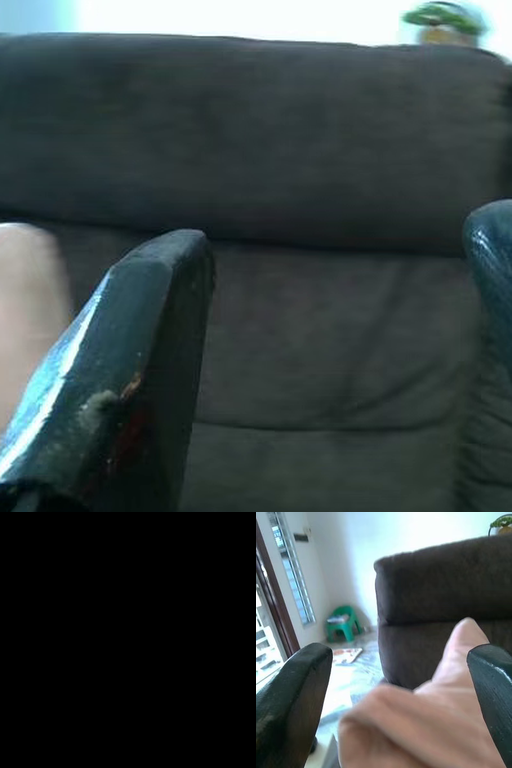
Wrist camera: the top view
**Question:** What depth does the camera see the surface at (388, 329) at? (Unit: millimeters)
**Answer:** It's 547 millimeters away.

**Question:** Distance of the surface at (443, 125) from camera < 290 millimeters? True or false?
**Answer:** False.

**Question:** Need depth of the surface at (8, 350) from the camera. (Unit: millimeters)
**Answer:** Estimated at 389 millimeters.

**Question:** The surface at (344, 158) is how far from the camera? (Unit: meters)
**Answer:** It's 0.513 meters away.

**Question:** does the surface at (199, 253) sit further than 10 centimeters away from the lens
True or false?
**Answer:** False.

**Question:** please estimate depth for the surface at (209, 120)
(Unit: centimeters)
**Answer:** Somewhere near 52.9 centimeters.

